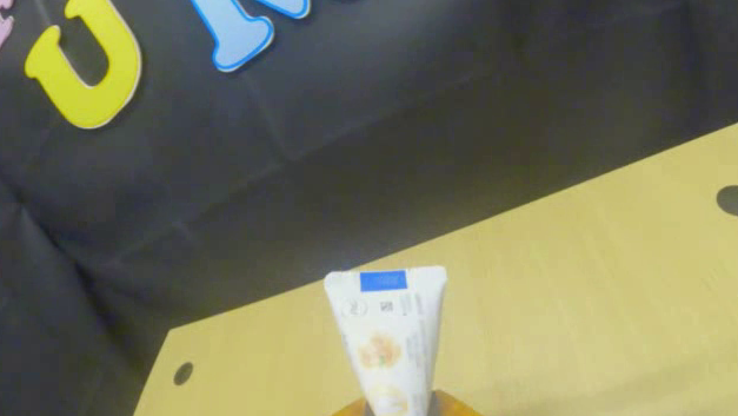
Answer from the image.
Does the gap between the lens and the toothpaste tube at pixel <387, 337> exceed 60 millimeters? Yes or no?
yes

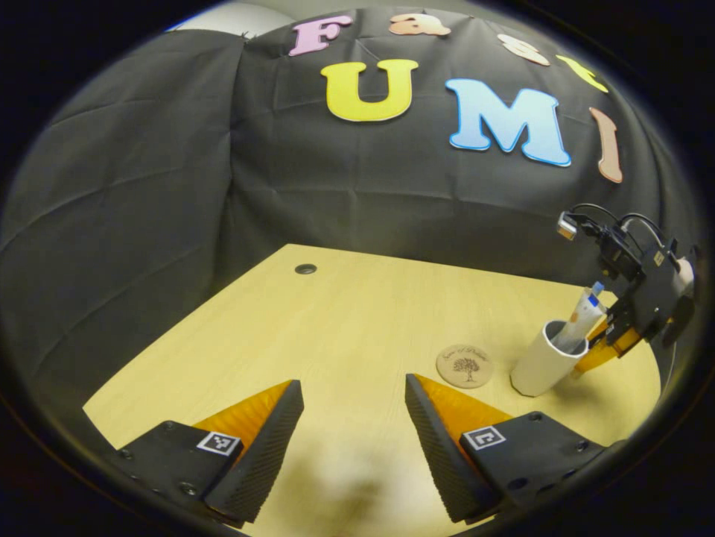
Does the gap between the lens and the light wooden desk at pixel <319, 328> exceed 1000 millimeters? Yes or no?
no

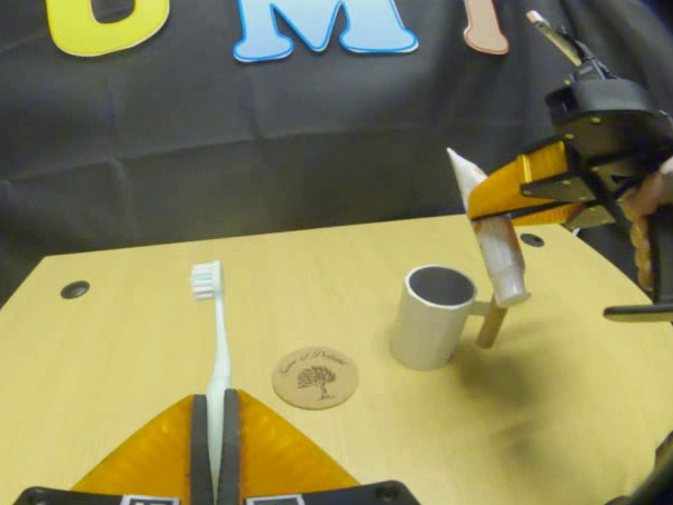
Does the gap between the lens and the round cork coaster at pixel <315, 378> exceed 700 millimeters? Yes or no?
no

